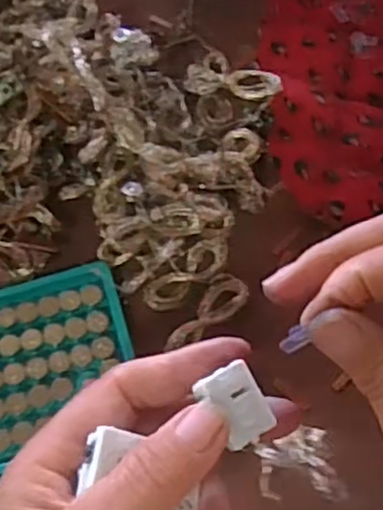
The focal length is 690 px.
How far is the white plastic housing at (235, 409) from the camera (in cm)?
24.2
